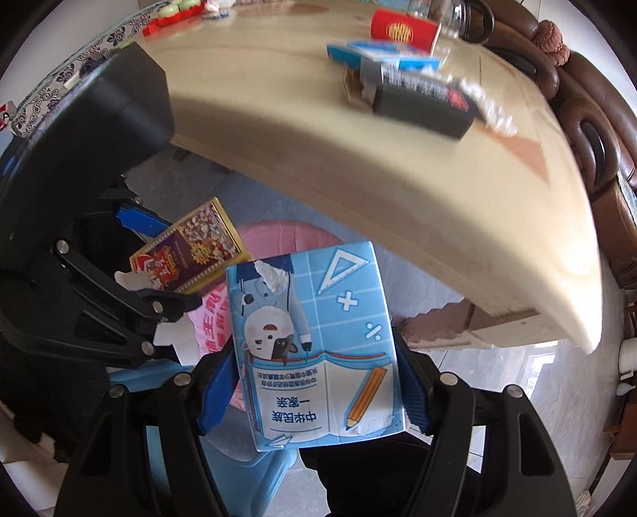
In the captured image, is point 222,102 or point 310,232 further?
point 310,232

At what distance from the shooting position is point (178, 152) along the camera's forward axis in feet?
2.454

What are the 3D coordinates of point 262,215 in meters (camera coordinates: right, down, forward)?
(-0.145, -0.149, 0.662)

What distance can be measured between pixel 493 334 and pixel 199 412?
1.232ft

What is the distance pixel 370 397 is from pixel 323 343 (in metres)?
0.028

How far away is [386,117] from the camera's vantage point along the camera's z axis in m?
0.145

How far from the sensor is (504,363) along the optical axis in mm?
512

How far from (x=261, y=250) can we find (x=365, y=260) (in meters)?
0.294

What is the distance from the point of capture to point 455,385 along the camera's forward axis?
64mm

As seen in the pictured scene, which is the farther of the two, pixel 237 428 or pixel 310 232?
pixel 237 428

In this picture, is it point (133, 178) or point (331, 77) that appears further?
point (133, 178)

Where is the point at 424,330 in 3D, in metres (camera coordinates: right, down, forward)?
(0.231, 0.131, 0.472)

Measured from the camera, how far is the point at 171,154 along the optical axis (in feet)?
2.443

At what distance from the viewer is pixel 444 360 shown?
523 mm

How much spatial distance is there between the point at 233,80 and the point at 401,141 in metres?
0.158

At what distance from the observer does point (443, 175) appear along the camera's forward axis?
0.134m

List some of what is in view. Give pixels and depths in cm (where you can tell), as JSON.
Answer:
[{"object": "cream table", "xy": [438, 191], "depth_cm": 14.1}, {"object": "blue cartoon carton", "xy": [314, 341], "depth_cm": 8.6}, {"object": "red cup", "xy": [402, 28]}, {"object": "blue packet", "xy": [382, 55]}, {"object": "black box", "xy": [421, 99], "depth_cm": 13.1}]

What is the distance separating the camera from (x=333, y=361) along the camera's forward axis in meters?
0.084
